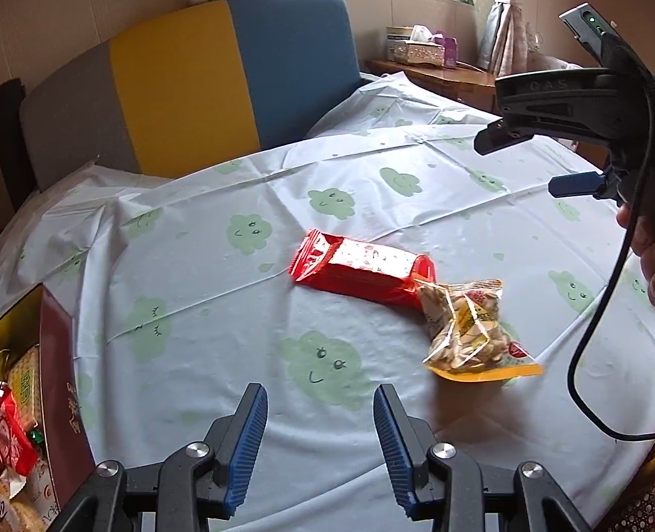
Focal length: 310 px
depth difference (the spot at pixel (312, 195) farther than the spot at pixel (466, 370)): 183mm.
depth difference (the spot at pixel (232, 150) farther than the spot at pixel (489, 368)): 709mm.
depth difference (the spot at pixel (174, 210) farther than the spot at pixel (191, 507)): 274mm.
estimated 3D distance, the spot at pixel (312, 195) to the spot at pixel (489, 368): 252mm.
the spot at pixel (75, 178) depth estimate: 573mm.
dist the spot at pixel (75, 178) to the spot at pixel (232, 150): 467mm.
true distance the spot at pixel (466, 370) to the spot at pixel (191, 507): 150mm.
